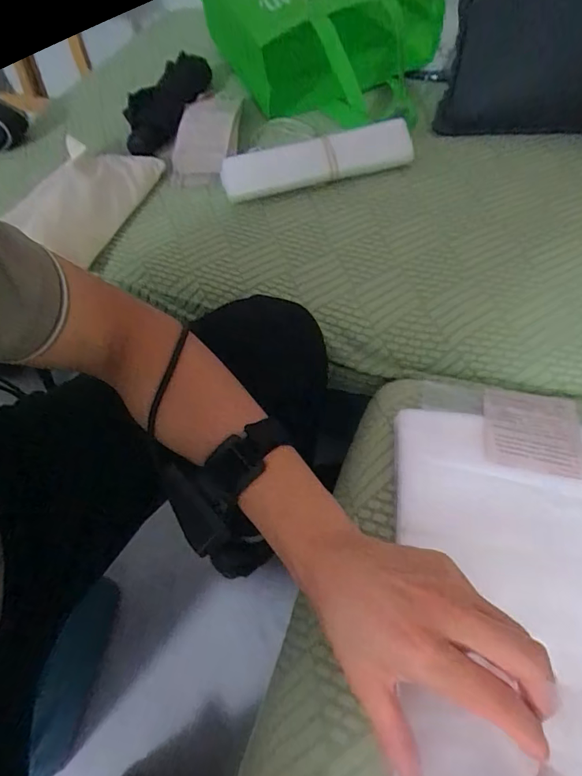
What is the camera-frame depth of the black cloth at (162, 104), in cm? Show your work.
Edge pixels: (199, 55), (130, 153)
Real span across the view: about 19.2 cm
Apparent span = sqrt((199 - 130)^2 + (153 - 55)^2) = 120 px
Focal length: about 460 px
Depth = focal length * real span / apparent span = 460 * 19.2 / 120 = 73.6 cm
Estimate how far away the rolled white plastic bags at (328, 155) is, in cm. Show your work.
Edge pixels: (221, 182), (411, 138)
Real span across the view: about 26.3 cm
Apparent span = sqrt((411 - 221)^2 + (182 - 138)^2) = 195 px
Depth = focal length * real span / apparent span = 460 * 26.3 / 195 = 62.0 cm
